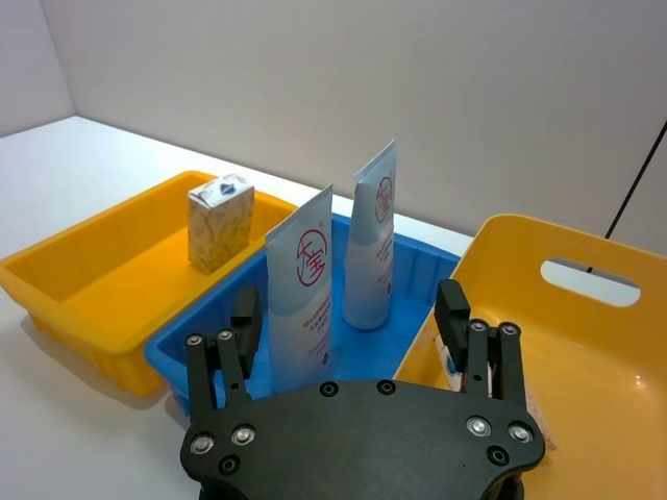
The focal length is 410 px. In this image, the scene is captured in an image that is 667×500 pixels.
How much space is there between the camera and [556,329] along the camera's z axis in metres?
0.360

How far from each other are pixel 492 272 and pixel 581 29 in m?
0.225

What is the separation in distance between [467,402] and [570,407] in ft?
0.847

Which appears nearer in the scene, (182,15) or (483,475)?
(483,475)

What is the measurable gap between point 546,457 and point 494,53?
1.170ft

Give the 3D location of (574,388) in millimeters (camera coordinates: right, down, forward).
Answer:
(193, 113, 327)

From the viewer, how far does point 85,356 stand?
13.23 inches

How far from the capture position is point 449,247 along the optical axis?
1.652ft

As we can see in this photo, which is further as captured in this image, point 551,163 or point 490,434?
point 551,163

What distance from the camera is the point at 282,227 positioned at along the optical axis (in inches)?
8.77

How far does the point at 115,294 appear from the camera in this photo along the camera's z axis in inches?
15.92

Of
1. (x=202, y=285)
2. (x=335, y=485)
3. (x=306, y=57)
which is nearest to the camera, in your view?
(x=335, y=485)

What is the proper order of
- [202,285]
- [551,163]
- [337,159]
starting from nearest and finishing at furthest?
[202,285] < [551,163] < [337,159]

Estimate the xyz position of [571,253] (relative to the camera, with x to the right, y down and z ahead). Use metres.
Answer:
(0.189, 0.004, 0.326)

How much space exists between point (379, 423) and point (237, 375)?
54 mm

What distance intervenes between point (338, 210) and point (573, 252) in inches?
12.31

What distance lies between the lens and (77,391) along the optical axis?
325 mm

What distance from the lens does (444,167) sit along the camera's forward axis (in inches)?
19.32

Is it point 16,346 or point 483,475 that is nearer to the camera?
point 483,475

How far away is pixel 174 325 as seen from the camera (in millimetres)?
297

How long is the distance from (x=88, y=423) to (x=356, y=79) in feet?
1.423

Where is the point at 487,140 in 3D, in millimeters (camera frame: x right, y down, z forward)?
(166, -118, 447)

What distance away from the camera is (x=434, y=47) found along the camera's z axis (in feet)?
1.389
